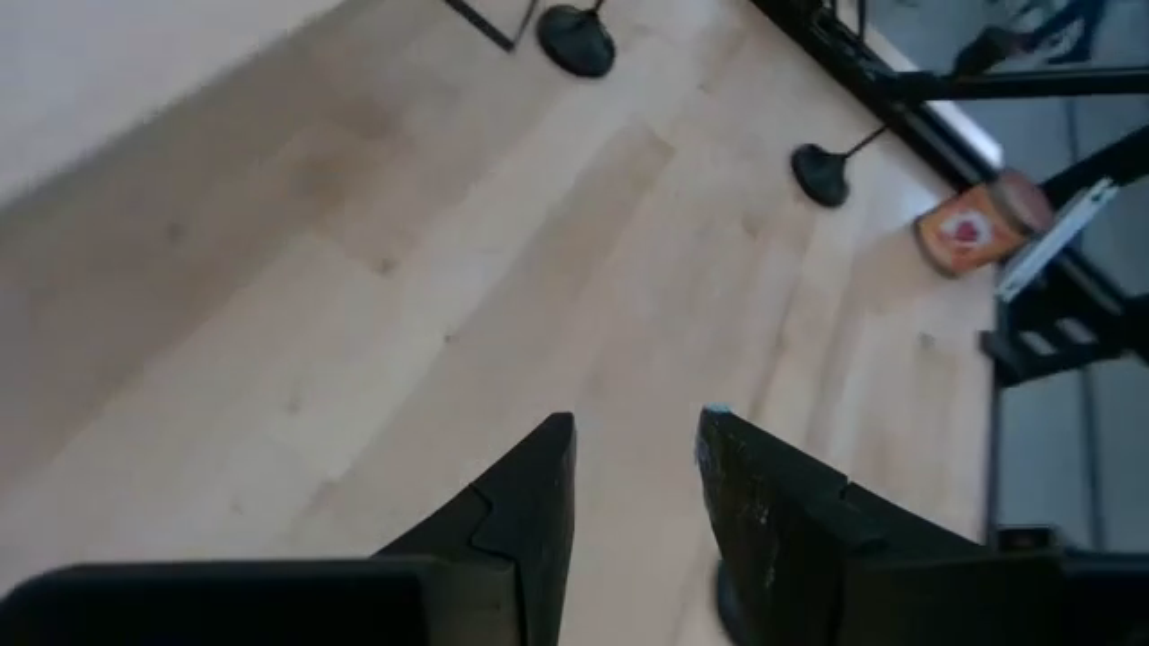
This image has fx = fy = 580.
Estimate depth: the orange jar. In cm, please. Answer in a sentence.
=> I'd estimate 54.2 centimeters.
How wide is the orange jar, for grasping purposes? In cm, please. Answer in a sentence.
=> My estimate is 7.2 centimeters.
